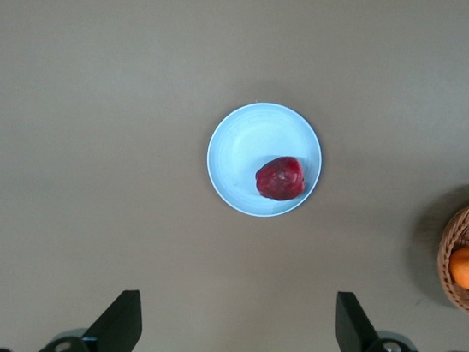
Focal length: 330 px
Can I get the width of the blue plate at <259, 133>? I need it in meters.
Probably around 0.198 meters.
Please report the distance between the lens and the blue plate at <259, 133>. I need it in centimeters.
Roughly 58.8 centimeters from the viewpoint.
